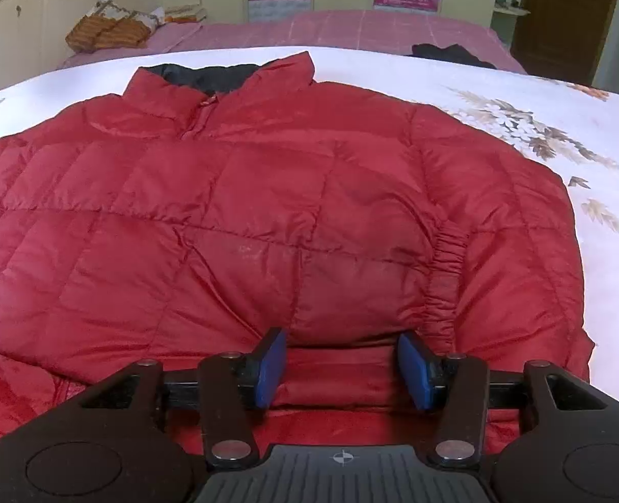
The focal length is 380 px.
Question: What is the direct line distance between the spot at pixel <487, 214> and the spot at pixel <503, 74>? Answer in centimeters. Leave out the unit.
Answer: 31.0

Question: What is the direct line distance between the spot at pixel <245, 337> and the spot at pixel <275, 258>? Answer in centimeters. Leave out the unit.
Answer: 3.4

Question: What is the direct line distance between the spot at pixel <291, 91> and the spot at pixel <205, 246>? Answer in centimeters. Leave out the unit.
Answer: 17.5

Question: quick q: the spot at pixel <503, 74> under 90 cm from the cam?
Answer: yes

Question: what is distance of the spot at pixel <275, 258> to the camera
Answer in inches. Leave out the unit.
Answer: 6.1

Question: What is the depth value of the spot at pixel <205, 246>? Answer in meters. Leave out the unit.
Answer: 0.158

